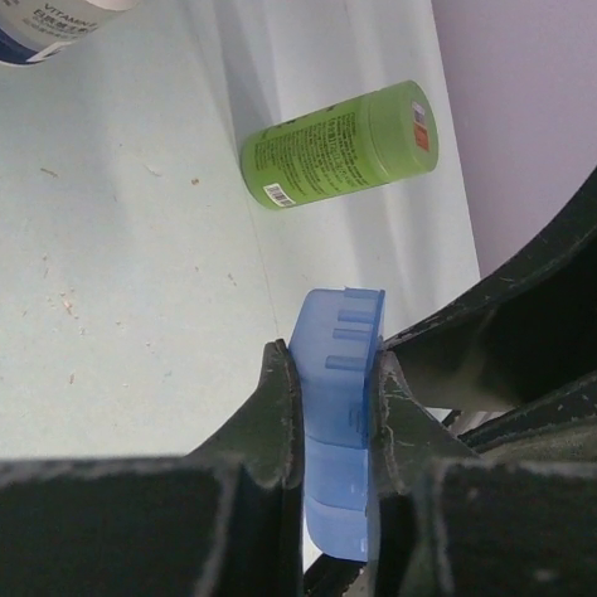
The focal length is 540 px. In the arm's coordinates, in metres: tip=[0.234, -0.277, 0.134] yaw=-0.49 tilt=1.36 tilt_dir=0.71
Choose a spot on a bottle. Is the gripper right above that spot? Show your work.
Bottle: pixel (359, 144)
Where the gripper would land: (67, 391)
Error right in the picture ~ 0.090 m
Error up in the picture ~ 0.131 m
Picture right, in the arm's axes = (cos(yaw), sin(yaw)) = (cos(-0.49), sin(-0.49)) = (0.882, -0.471)
Picture up, in the arm's axes = (-sin(yaw), cos(yaw)) = (0.471, 0.882)
Move = error right * picture right + error up * picture up = 0.090 * (0.882, -0.471) + 0.131 * (0.471, 0.882) = (0.141, 0.073) m
Target = tip + move = (0.234, -0.277) + (0.141, 0.073) = (0.375, -0.204) m
Length of the move = sqrt(0.141**2 + 0.073**2) = 0.159 m
Lined up (within 0.02 m)? 0.159 >= 0.02, so no
